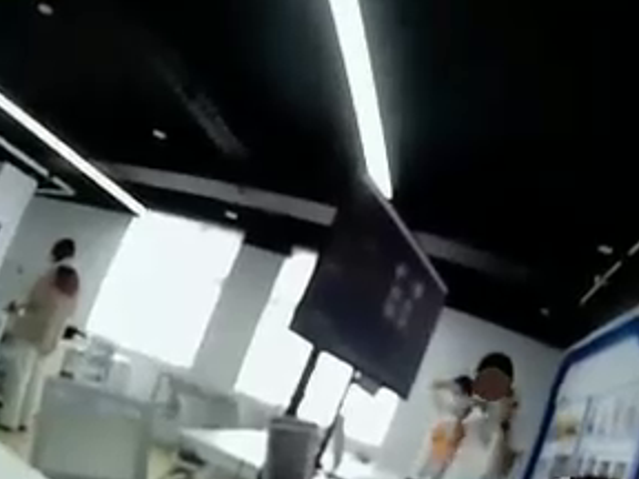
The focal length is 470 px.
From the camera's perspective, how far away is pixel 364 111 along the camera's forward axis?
2257 mm

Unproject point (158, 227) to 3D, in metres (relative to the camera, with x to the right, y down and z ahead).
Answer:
(-2.016, -0.218, 5.738)

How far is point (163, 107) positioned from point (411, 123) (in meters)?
2.070

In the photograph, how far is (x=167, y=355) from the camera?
197.04 inches

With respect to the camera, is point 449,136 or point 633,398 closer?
point 633,398

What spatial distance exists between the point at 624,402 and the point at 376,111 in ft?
7.406

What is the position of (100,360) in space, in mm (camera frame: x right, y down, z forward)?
(-2199, 1116, 4238)

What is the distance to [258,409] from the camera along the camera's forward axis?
14.237ft

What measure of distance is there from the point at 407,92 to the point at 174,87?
5.880 ft

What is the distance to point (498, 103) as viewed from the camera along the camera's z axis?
247.1 centimetres

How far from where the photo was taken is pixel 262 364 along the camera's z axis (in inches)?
190.35

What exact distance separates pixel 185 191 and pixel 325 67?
2520 millimetres

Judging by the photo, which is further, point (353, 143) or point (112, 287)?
point (112, 287)

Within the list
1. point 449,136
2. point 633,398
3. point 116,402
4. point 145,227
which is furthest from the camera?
point 145,227

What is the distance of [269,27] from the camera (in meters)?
2.626

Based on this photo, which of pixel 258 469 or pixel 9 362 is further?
pixel 9 362

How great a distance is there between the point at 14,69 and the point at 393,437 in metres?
5.049

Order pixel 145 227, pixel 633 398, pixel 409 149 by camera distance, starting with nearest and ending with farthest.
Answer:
pixel 633 398 → pixel 409 149 → pixel 145 227

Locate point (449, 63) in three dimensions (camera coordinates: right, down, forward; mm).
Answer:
(674, -977, 2340)

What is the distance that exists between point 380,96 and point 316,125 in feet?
4.375

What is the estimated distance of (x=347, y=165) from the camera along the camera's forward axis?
3.861m

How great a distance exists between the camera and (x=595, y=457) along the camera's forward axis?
2.376m

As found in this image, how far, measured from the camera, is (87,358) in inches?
162.06
